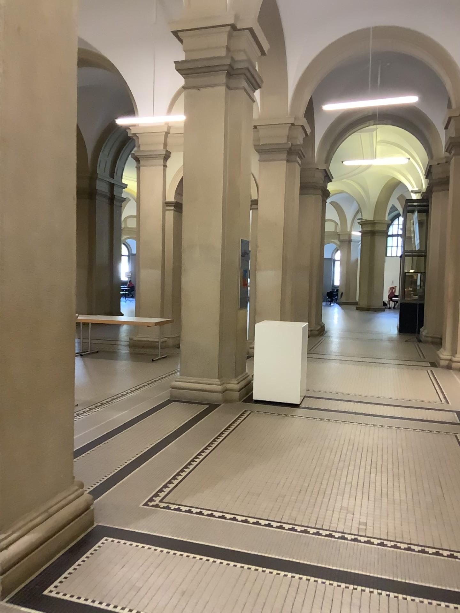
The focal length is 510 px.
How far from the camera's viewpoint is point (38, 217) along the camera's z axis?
2703 mm

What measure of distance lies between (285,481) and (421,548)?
1.15 metres

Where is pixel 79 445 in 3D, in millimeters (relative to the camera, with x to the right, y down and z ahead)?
(-1304, 1267, 4426)

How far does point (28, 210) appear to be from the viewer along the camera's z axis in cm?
263

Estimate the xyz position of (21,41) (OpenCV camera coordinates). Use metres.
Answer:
(-1.04, -1.30, 2.55)

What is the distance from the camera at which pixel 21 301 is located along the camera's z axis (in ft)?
8.55

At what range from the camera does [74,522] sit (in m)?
2.99

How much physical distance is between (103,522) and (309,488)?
1501 millimetres

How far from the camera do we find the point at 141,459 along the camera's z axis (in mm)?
4203

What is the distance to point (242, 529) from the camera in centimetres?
316

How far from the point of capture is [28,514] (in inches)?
106

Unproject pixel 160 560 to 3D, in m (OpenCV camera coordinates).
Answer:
(-0.38, 1.44, 2.80)

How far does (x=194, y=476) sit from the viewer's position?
3.93m

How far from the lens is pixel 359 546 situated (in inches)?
118

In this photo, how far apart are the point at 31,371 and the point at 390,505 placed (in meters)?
2.56
